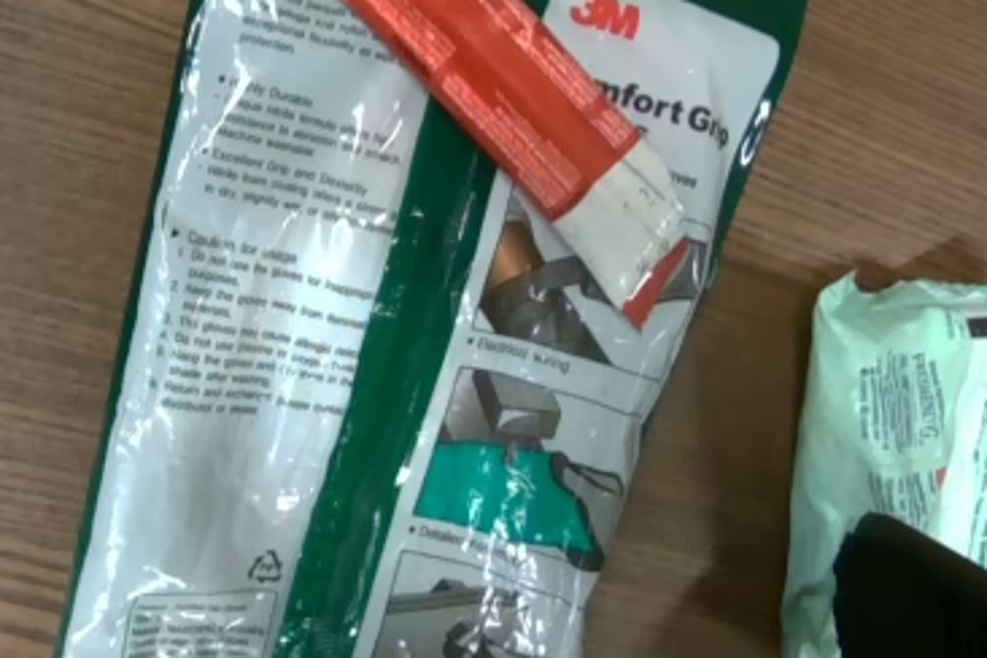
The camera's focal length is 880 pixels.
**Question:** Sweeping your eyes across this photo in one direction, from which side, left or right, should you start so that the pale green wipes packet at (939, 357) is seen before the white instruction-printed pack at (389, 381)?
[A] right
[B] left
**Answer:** A

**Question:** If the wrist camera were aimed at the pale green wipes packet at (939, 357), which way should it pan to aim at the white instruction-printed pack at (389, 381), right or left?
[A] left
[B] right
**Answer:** A

